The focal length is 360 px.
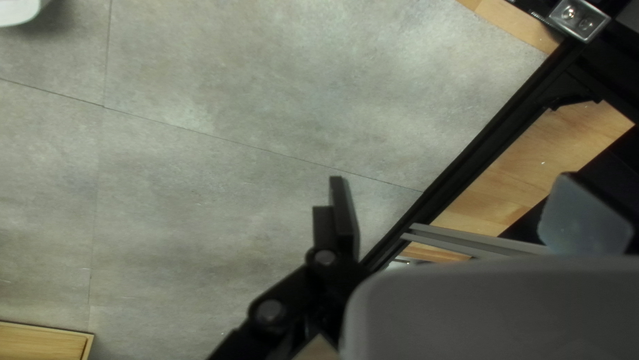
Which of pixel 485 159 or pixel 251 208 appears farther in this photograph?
pixel 251 208

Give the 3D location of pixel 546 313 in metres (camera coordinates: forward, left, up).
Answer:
(0.070, -0.045, -0.026)

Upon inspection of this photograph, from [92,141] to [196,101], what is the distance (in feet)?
0.309

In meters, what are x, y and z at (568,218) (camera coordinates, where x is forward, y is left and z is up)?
(0.137, -0.096, -0.014)

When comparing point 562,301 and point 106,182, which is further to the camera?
point 106,182

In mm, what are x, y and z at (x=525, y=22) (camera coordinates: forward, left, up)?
(262, -152, 117)

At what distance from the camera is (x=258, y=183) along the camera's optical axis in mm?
344

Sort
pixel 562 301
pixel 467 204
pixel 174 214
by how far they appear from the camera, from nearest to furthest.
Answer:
pixel 562 301 < pixel 174 214 < pixel 467 204

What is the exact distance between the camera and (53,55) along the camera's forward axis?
0.237m

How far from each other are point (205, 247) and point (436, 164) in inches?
10.40

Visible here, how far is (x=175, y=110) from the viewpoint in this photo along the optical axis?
0.910ft

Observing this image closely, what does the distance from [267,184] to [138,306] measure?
278 millimetres

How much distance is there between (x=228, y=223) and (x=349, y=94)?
189mm

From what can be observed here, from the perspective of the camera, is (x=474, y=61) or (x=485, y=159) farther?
(x=485, y=159)

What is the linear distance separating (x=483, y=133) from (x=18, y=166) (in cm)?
40.3

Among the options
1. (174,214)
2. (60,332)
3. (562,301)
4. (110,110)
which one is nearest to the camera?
(562,301)

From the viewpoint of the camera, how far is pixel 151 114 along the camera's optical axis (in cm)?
27.7

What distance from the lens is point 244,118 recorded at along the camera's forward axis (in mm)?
290

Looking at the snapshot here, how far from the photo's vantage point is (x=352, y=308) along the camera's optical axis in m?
0.076

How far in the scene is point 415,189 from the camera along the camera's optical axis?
0.376m

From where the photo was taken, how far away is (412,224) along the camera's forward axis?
0.392m

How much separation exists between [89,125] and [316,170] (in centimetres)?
18.9

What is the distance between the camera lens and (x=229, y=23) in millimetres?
237
